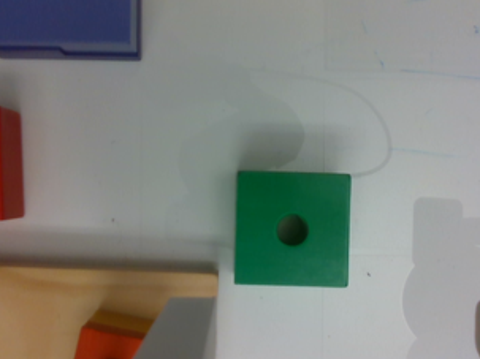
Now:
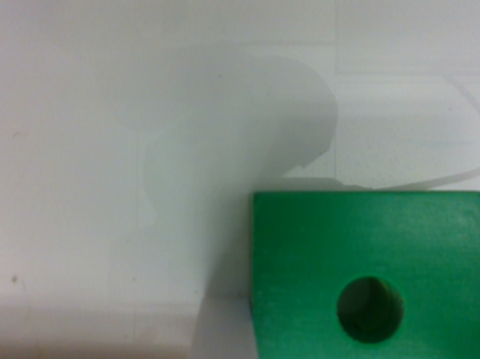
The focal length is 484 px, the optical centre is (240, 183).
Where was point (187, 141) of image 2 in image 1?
[204, 146]
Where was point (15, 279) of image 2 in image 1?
[113, 220]
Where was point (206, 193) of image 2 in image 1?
[214, 174]
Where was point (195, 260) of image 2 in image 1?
[209, 210]
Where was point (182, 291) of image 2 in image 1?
[202, 226]
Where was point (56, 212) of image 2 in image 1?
[134, 185]
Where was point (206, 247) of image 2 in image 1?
[215, 203]
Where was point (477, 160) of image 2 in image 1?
[360, 155]
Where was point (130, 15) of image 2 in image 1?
[172, 78]
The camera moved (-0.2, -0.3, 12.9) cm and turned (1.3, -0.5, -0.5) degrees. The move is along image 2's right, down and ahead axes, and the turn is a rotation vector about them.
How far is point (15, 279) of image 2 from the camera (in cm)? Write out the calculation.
In image 1: (113, 220)
Lens distortion: small
Corrected for the turn = (113, 220) rotated by (-1.3, 0.5, 0.5) degrees = (117, 230)
Disparity in x = 117 − 15 = 102 px
Pixels from centre = 117 − 240 = -123 px
Depth = (focal length × move right − pixels from centre × move ahead) / disparity = (484 × (-0.2) − (-123) × 12.9) / 102 = (-96.8 − (-1586.7)) / 102 = 1489.9 / 102 = 14.6 cm
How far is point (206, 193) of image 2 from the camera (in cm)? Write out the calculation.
In image 1: (214, 174)
Lens distortion: small
Corrected for the turn = (214, 174) rotated by (-1.3, 0.5, 0.5) degrees = (218, 185)
Disparity in x = 218 − 206 = 12 px
Pixels from centre = 218 − 240 = -22 px
Depth = (focal length × move right − pixels from centre × move ahead) / disparity = (484 × (-0.2) − (-22) × 12.9) / 12 = (-96.8 − (-283.8)) / 12 = 187 / 12 = 15.6 cm
